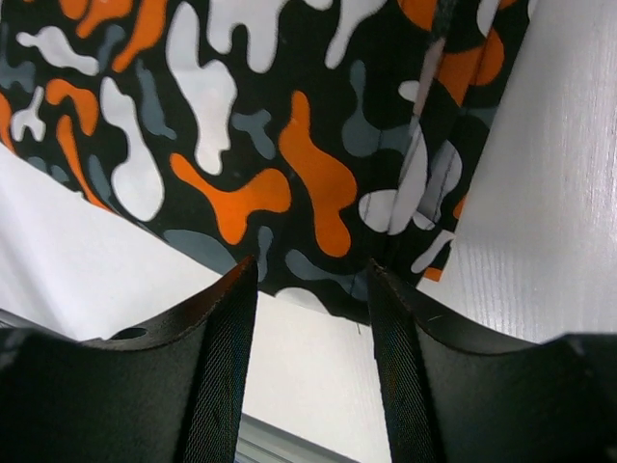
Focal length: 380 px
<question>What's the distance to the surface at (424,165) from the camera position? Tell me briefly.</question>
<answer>About 5.5 in from the camera.</answer>
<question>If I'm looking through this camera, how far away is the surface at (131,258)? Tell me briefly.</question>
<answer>Close to 12.0 in.</answer>
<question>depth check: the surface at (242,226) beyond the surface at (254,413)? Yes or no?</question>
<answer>No.</answer>
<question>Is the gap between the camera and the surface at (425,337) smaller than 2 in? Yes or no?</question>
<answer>No.</answer>
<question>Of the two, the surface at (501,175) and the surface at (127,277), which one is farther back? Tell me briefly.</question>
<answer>The surface at (127,277) is the farther one.</answer>
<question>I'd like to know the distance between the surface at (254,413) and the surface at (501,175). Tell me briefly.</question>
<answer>approx 10.6 in</answer>
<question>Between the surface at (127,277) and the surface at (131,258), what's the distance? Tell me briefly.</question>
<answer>I'd say 1.0 in.</answer>
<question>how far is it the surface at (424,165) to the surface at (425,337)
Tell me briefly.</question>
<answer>My estimate is 3.2 in.</answer>
